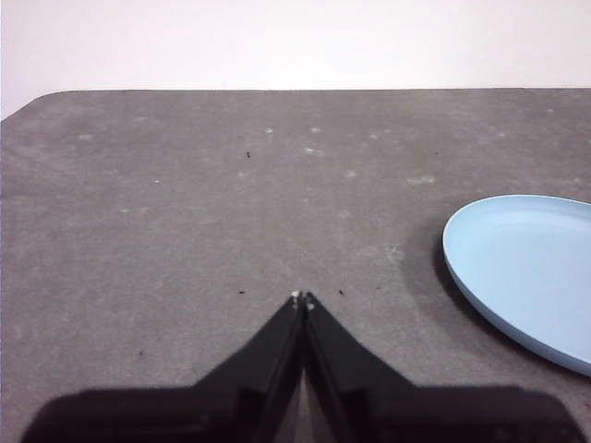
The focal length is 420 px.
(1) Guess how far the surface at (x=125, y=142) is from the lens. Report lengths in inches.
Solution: Its depth is about 20.8 in.
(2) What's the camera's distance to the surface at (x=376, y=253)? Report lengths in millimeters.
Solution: Looks like 353 mm.
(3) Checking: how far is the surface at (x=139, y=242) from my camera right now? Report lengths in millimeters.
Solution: Looks like 353 mm.
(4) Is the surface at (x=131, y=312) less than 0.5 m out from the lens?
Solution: yep
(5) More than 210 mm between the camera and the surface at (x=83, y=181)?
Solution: yep
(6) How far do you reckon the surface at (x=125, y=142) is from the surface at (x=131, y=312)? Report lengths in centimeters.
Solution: It's about 31.0 cm.
